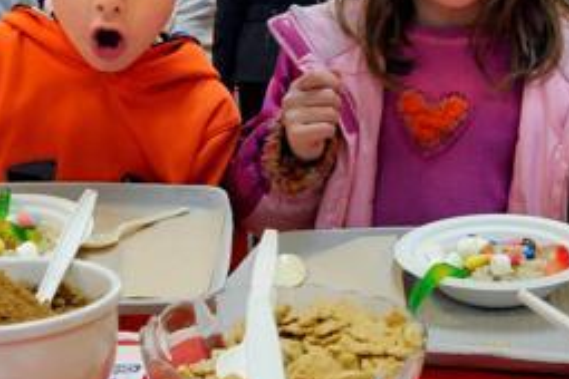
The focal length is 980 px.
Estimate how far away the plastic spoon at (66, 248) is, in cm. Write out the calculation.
Edges: (96, 193), (38, 302)
Physical size parallel to the image plane ~ 9.6 cm
Size in pixels = sqrt((96 - 38)**2 + (302 - 193)**2) = 123 px
Distance from the camera = focal length * physical size / size in pixels = 980 * 9.6 / 123 = 76.5 cm
